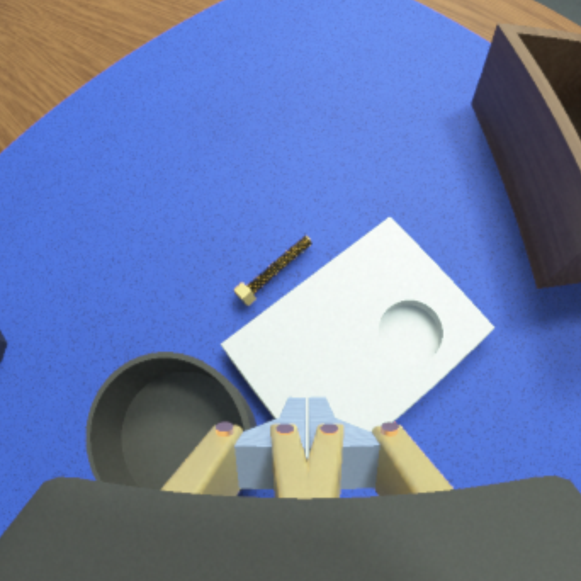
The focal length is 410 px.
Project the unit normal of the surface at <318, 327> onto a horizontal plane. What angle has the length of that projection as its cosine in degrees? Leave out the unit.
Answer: 90
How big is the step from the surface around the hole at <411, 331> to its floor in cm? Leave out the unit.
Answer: 0.7
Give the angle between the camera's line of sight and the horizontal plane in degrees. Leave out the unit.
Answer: 69
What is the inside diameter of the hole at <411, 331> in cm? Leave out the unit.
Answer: 2.8
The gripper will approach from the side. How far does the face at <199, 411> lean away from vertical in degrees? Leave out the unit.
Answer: 90
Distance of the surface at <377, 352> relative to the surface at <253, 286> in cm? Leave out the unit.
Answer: 6.1
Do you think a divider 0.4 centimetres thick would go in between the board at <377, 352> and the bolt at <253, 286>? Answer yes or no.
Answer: yes
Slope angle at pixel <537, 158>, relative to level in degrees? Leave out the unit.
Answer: 90
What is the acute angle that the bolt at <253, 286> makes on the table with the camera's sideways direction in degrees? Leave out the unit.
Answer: 42
